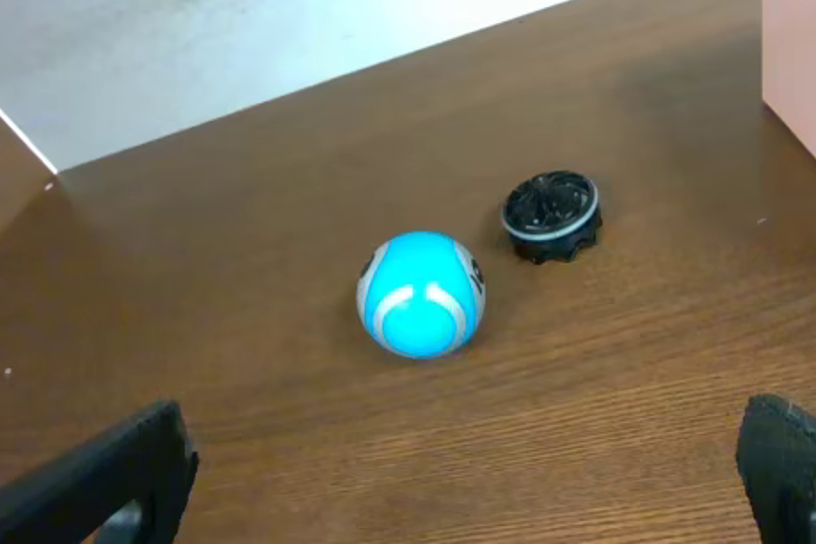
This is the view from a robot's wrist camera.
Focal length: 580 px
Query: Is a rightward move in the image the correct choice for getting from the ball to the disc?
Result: Yes.
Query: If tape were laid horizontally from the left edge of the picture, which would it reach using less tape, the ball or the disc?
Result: The ball.
